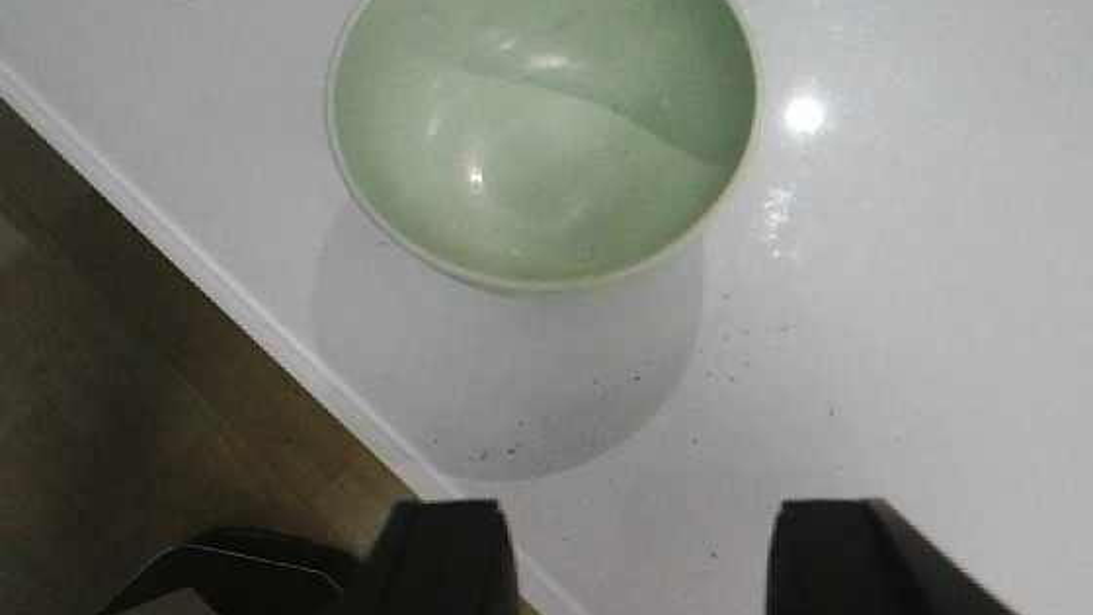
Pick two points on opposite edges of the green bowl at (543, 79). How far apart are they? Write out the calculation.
True span ≈ 12.9 cm
Edge pixels: (328, 101), (754, 101)
Apparent span = 754 - 328 = 426 px
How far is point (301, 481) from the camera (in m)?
1.008
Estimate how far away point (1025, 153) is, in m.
0.358
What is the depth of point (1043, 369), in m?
0.329
